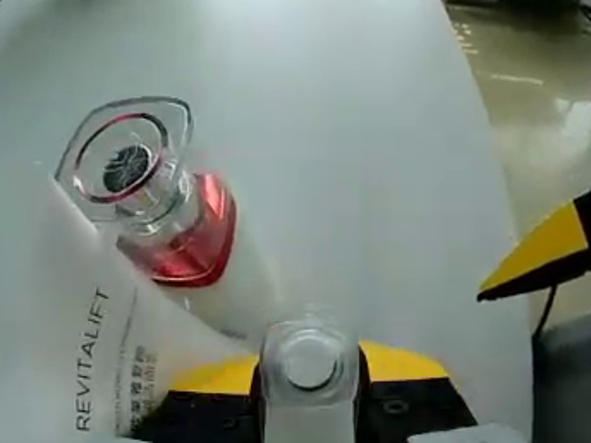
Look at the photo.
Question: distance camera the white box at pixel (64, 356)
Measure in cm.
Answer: about 5.6cm

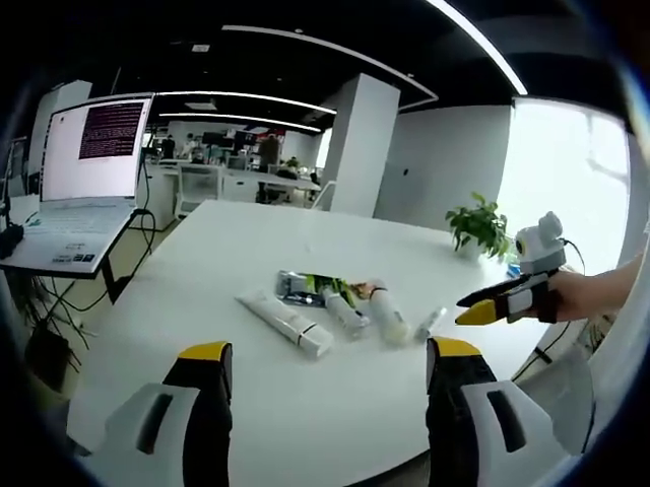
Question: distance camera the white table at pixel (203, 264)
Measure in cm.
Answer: about 44.4cm

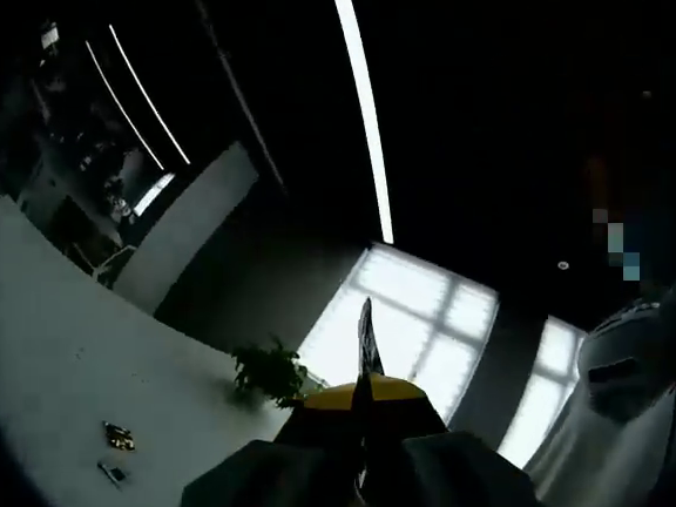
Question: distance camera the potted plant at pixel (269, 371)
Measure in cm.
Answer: about 100.1cm

